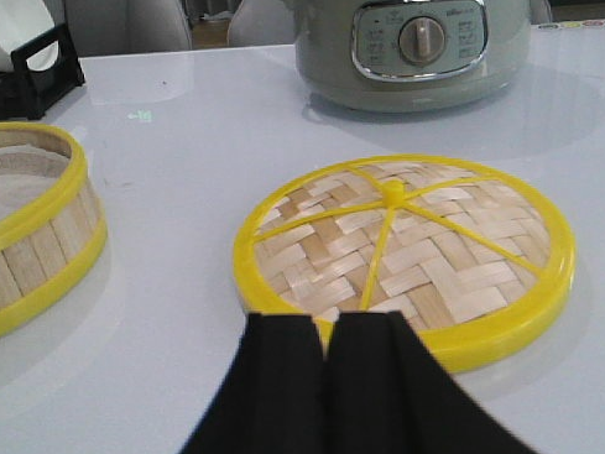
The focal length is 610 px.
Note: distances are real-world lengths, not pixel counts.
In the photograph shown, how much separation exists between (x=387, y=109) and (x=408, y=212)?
0.723ft

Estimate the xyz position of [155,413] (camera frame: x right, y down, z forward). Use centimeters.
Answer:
(-7.6, 9.6, 32.4)

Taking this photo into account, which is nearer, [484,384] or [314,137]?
[484,384]

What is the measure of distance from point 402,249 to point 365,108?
0.259m

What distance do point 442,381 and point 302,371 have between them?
0.070ft

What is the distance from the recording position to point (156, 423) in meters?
0.318

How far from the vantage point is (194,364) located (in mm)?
350

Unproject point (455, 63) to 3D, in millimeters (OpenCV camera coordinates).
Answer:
(137, -146, 535)

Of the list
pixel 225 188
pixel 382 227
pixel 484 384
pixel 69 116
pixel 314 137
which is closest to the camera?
pixel 484 384

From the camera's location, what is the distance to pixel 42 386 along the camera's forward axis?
0.349 m

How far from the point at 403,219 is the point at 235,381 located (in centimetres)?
29.5

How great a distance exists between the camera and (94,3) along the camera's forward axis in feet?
3.237

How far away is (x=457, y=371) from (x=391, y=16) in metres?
0.325

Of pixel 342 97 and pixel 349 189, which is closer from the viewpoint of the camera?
pixel 349 189

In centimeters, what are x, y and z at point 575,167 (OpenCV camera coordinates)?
(22.0, -4.8, 48.5)

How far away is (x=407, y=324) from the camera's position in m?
0.110

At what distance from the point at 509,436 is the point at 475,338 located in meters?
0.247

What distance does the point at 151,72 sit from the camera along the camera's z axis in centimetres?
80.4

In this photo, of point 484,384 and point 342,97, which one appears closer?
point 484,384

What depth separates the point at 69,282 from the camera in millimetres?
416

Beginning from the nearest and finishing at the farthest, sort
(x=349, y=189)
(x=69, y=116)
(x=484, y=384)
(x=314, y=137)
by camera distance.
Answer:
(x=484, y=384) < (x=349, y=189) < (x=314, y=137) < (x=69, y=116)

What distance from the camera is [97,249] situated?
17.52 inches

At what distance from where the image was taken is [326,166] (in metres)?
0.532
